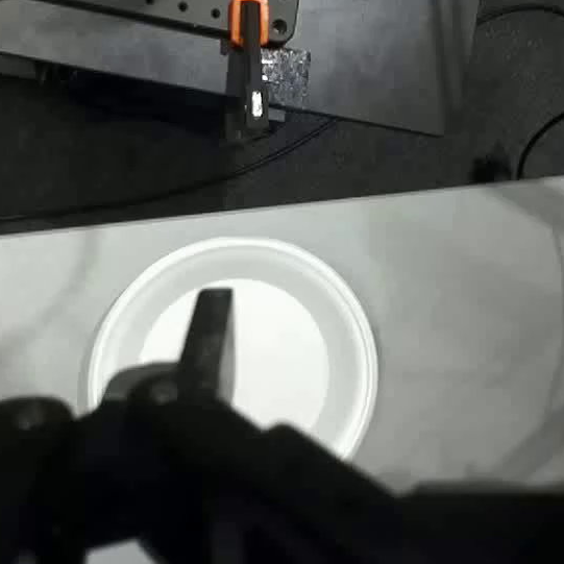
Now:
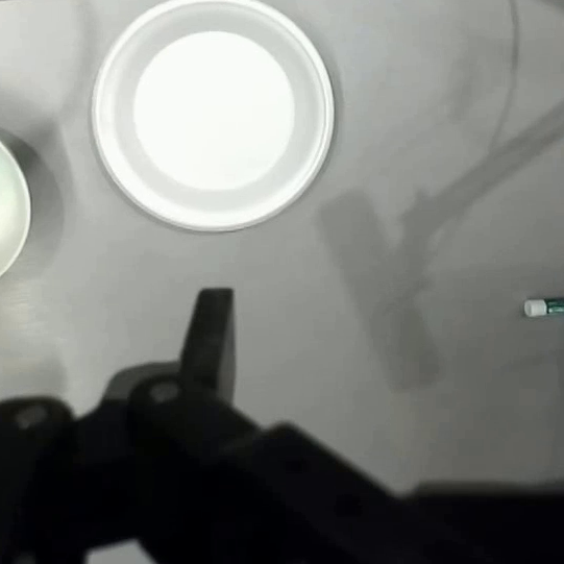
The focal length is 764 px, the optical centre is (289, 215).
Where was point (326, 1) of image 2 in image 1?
[364, 248]
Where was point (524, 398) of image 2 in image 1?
out of view
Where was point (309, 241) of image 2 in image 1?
hidden
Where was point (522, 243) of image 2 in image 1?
out of view
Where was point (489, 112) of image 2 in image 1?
[542, 370]
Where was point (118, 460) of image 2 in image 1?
on the gripper
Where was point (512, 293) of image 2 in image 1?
out of view
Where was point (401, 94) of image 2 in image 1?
[447, 350]
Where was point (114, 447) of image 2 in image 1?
on the gripper
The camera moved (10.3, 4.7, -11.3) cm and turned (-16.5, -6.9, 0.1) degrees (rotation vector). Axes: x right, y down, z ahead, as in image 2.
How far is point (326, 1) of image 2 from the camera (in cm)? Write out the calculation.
Same point in image 1: (364, 248)
Lens distortion: small
Without the rotation = (364, 248) rotated by (16.5, 6.9, -0.1) degrees = (463, 22)
Parallax in x = 463 - 326 = 137 px
Pixels from centre = 463 - 289 = 174 px
Depth = (focal length * move right - pixels from centre * move ahead) / parallax = (764 * 10.3 - 174 * (-11.3)) / 137 = (7869.2 - (-1966.2)) / 137 = 9835.4 / 137 = 71.8 cm
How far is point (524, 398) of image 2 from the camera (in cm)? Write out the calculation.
Same point in image 1: out of view, so can't triangulate
Estimated depth ~ 86.2 cm
